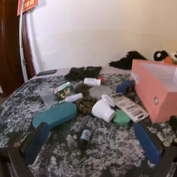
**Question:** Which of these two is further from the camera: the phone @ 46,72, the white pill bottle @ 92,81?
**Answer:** phone

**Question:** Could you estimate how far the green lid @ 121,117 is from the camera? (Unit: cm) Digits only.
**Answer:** 28.9

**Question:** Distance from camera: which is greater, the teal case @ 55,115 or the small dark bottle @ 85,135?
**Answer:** teal case

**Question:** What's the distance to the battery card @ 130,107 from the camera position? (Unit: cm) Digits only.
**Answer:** 32.8

